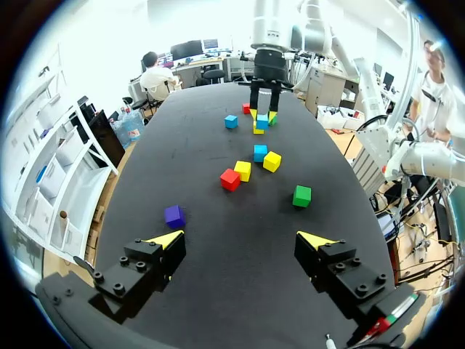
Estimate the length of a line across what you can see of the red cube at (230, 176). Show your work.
Physical span ≈ 3.7 cm
Edge pixels: (225, 187), (234, 171)
Span in pixels = sqrt((234 - 225)^2 + (187 - 171)^2) = 18 px
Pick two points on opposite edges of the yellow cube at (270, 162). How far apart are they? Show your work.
Physical span ≈ 4.2 cm
Edge pixels: (267, 169), (276, 153)
Span in pixels = sqrt((276 - 267)^2 + (169 - 153)^2) = 18 px
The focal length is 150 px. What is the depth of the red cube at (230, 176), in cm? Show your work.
Depth = focal length * physical span / span in pixels = 150 * 3.7 / 18 = 30.8 cm
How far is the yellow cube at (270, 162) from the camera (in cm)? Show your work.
Depth = focal length * physical span / span in pixels = 150 * 4.2 / 18 = 35.0 cm
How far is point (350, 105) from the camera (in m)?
1.781
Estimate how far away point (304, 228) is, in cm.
25.9
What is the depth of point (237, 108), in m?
0.561
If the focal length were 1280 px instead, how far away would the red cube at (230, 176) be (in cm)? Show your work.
Depth = focal length * physical span / span in pixels = 1280 * 3.7 / 18 = 263.1 cm
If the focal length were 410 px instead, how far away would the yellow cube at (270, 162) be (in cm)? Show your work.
Depth = focal length * physical span / span in pixels = 410 * 4.2 / 18 = 95.7 cm
